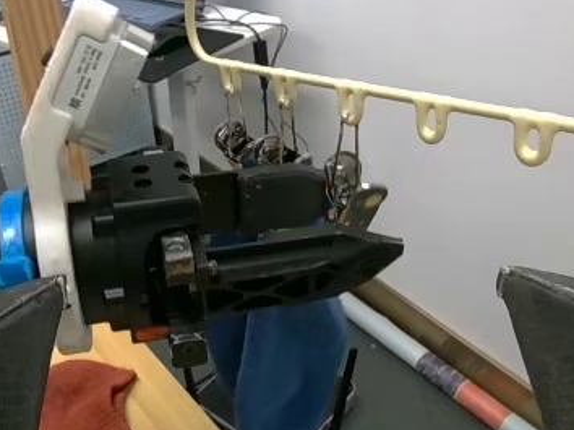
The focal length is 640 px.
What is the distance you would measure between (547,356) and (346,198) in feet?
0.514

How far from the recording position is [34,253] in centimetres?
19.7

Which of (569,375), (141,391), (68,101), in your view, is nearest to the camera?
(569,375)

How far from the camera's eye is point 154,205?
0.659ft

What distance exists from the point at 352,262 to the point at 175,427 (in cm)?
24.8

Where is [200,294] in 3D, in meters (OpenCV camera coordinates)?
(-0.028, 0.026, 0.205)

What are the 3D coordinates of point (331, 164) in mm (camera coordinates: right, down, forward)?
(17, -20, 258)

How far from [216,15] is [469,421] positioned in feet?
2.907

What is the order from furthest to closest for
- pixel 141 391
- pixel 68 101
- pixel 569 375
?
pixel 141 391 → pixel 68 101 → pixel 569 375

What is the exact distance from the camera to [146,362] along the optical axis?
1.522ft

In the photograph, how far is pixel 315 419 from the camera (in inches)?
14.90

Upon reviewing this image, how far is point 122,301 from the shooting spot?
208 millimetres

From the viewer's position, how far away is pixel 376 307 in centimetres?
137.6

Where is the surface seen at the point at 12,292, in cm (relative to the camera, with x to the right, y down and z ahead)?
(-4.0, 1.1, 9.0)

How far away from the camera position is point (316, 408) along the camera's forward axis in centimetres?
37.2

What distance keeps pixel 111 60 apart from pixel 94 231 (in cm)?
5.4

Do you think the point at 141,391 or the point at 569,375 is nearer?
the point at 569,375

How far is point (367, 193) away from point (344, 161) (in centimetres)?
1.6

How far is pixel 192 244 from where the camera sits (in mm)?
206

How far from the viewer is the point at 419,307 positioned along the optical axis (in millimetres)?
1297

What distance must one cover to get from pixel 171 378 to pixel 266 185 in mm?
255

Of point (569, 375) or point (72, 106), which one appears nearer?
point (569, 375)
